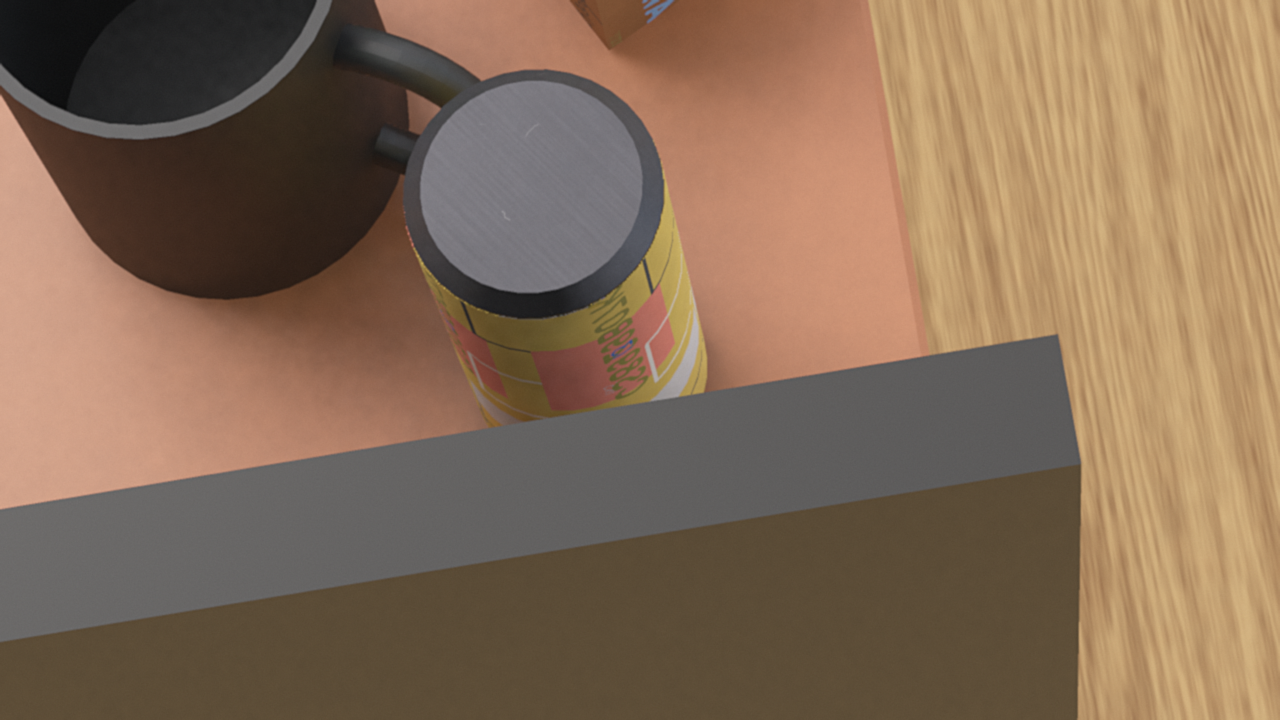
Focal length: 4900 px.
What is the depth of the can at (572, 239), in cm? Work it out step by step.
Real span ≈ 5.2 cm
Edge pixels: (425, 275), (674, 216)
Span in the image = √((674 − 425)² + (275 − 216)²) = 256 px
Depth = focal length × real span / span in the image = 4900 × 5.2 / 256 = 99.5 cm
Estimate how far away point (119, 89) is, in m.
1.14
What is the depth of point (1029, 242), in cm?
210.9
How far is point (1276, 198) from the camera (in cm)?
210.5
